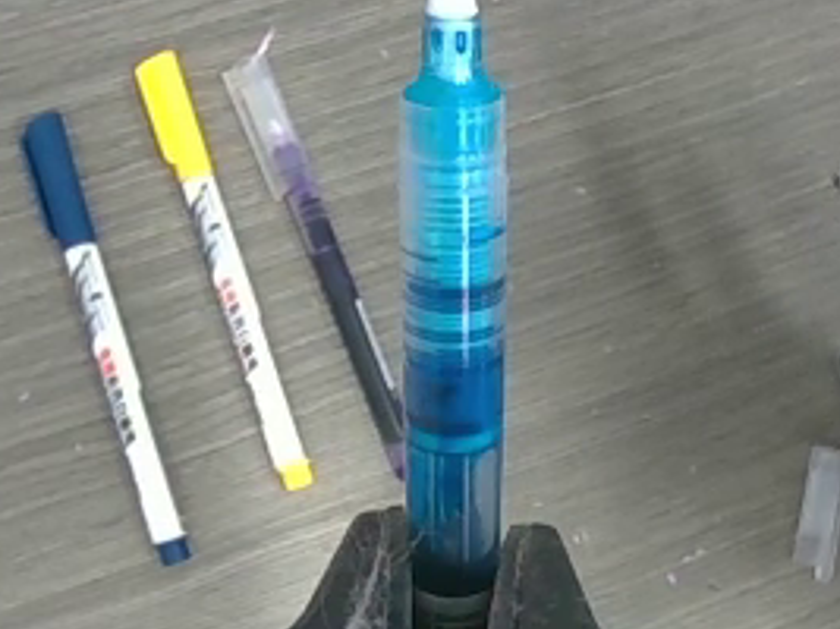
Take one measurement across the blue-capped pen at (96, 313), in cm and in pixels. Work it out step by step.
Real span ≈ 14.0 cm
Opposite edges: (38, 118), (171, 564)
Span in the image = sqrt((171 - 38)^2 + (564 - 118)^2) = 465 px
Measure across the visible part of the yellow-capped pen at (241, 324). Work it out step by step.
Real span ≈ 13.8 cm
Opposite edges: (153, 59), (296, 488)
Span in the image = sqrt((296 - 153)^2 + (488 - 59)^2) = 452 px
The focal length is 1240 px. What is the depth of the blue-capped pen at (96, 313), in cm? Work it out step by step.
Depth = focal length * real span / span in the image = 1240 * 14.0 / 465 = 37.3 cm
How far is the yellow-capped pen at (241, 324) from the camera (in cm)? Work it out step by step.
Depth = focal length * real span / span in the image = 1240 * 13.8 / 452 = 37.9 cm
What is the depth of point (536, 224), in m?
0.405
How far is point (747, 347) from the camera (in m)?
0.415
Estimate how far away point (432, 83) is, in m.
0.104
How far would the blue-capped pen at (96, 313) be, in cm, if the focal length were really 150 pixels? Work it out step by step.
Depth = focal length * real span / span in the image = 150 * 14.0 / 465 = 4.5 cm
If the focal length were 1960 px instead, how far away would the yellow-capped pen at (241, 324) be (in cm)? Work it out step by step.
Depth = focal length * real span / span in the image = 1960 * 13.8 / 452 = 59.8 cm
